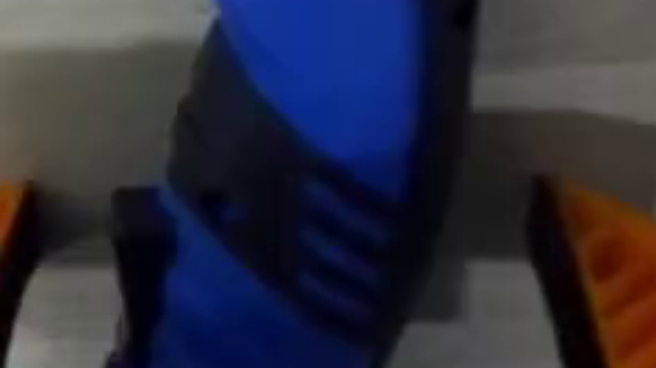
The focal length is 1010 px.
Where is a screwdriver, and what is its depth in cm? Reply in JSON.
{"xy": [280, 214], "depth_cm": 17.8}
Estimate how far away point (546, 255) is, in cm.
19.1
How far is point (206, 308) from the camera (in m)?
0.187
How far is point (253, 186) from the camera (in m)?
0.177
